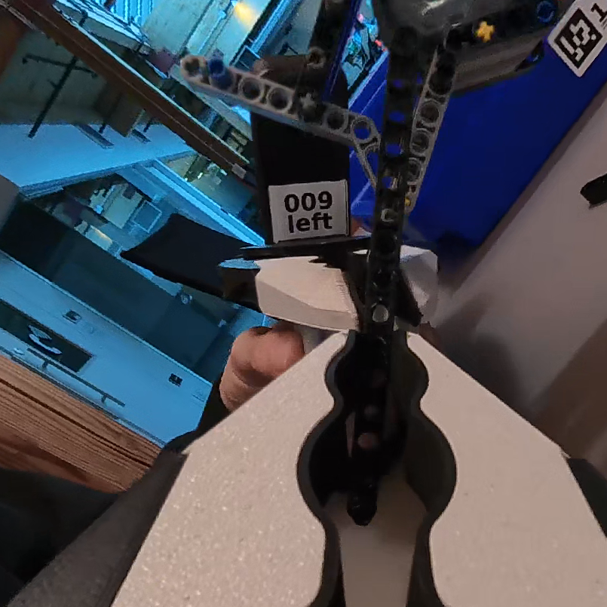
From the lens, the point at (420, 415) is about 100mm away.
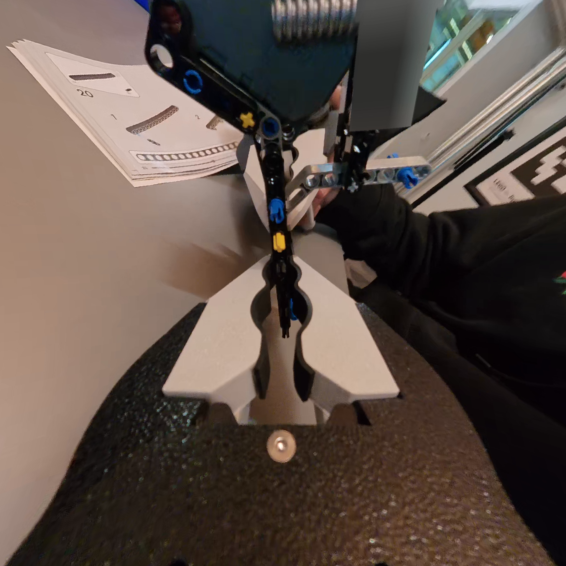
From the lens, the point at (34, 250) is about 118mm away.
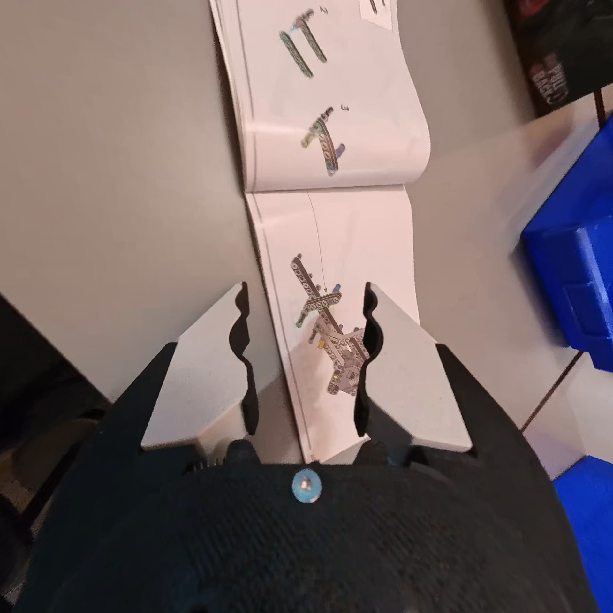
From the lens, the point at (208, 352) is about 85mm away.
